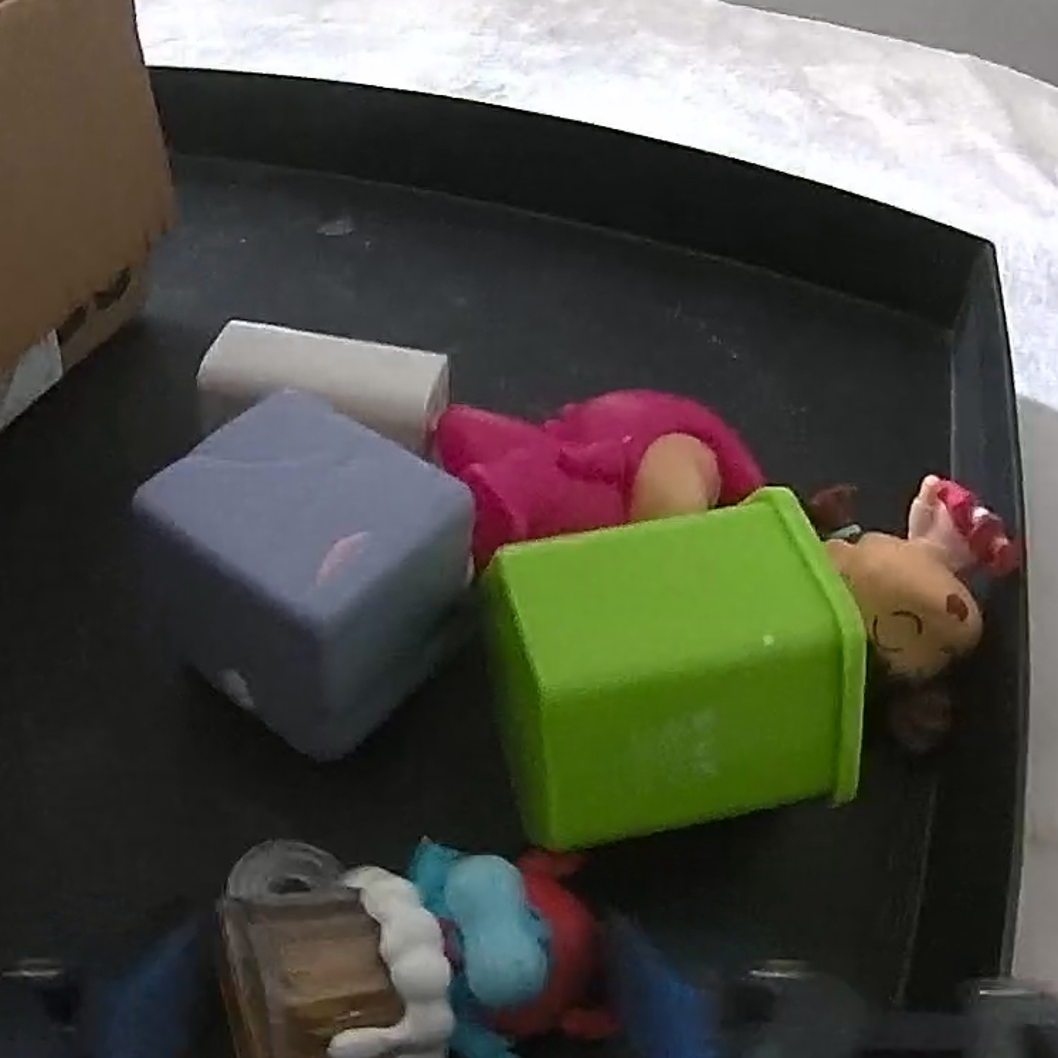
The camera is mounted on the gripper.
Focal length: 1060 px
[request] The purple-grey cube at (x=304, y=548): how wide? Report lengths in centimeters. Return JSON.
[reply] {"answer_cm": 5.2}
[request] Could you estimate how far the white block is from the camera? Report lengths in centimeters. Return JSON.
[reply] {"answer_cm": 18.7}
[request] What's the as-the-crow-flies distance from the white block at (x=390, y=387) to the lime-green cube at (x=681, y=670)? Report lengths in centimeters. Return JSON.
[reply] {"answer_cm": 8.2}
[request] Let me know the depth of the lime-green cube at (x=681, y=670). Report lengths in centimeters. Return JSON.
[reply] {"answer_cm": 13.6}
